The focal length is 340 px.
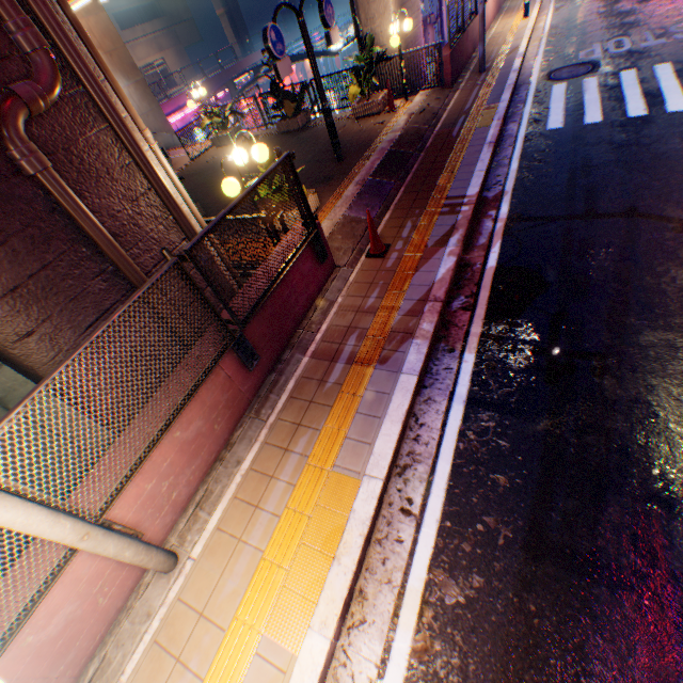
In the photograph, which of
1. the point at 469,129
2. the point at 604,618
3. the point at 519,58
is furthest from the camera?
the point at 519,58

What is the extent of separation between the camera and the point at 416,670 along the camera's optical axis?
8.95 feet

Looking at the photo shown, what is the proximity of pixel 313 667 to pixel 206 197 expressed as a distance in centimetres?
1172

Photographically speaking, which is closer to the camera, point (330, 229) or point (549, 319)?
point (549, 319)

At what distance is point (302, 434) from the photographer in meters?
4.25

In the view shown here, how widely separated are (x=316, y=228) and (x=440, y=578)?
4700 millimetres

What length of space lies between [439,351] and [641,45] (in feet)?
42.0

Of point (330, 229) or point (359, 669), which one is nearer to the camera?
point (359, 669)

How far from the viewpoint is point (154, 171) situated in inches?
172

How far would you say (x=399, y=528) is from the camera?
342 cm

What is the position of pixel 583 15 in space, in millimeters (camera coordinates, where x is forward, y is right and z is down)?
(14016, 9920, -13381)

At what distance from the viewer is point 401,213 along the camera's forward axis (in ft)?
23.4

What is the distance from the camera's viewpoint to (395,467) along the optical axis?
3836mm

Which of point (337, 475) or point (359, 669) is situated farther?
point (337, 475)

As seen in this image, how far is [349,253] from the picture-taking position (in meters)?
6.56

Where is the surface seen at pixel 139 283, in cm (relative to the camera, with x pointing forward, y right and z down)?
(439, -260, -75)

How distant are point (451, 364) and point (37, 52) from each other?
18.1ft

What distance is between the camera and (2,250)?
3461mm

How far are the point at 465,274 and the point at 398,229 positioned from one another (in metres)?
1.83

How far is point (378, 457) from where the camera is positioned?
378 cm

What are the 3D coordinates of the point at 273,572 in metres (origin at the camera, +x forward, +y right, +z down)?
(3.30, -0.65, 2.23)

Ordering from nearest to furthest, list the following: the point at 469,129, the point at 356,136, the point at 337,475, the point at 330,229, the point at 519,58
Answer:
the point at 337,475, the point at 330,229, the point at 469,129, the point at 356,136, the point at 519,58

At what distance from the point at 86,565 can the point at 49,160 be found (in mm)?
4124
